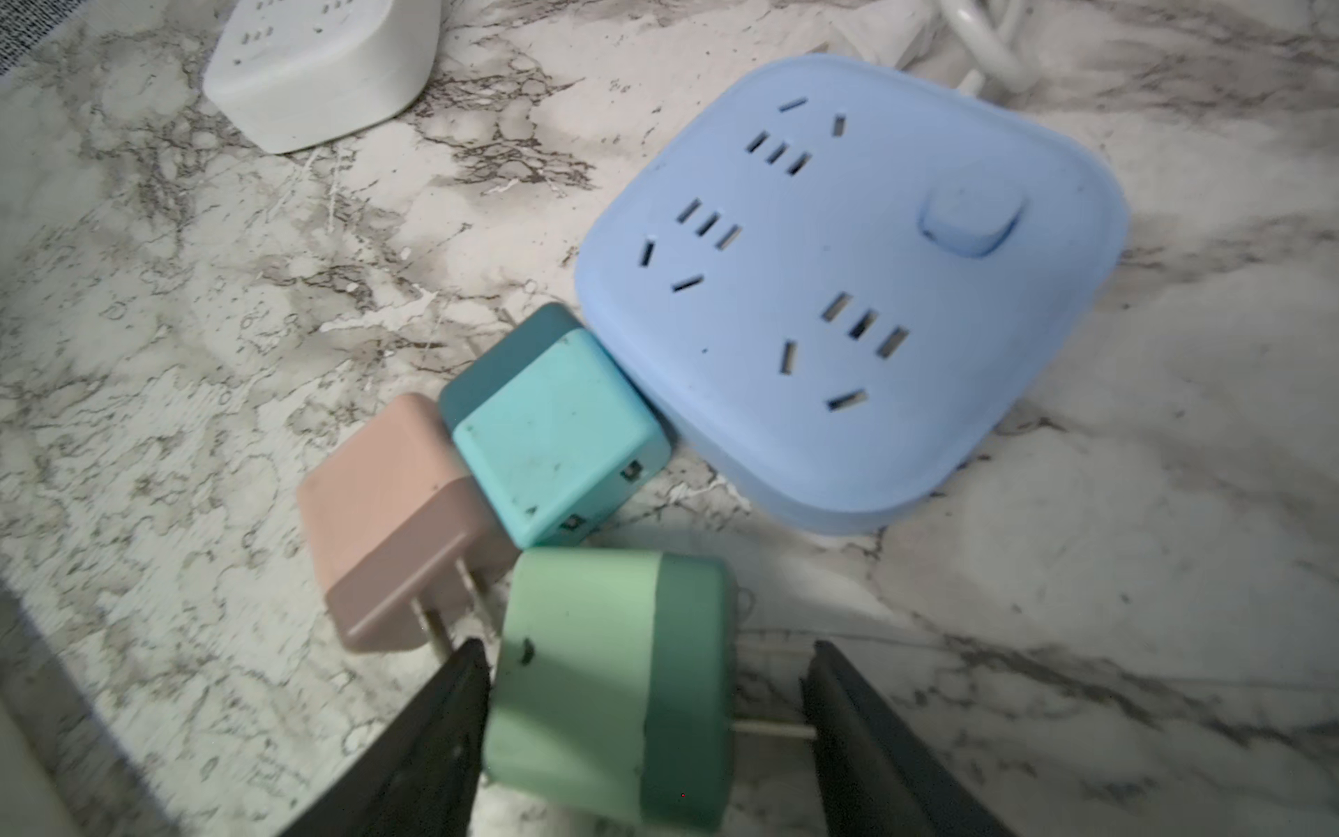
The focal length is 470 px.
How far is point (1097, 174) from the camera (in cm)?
9.5
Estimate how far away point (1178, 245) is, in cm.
11.4
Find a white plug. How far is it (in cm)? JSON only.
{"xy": [318, 68], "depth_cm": 19.1}
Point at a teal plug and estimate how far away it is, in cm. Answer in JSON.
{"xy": [560, 440], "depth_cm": 10.5}
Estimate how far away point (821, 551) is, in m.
0.11
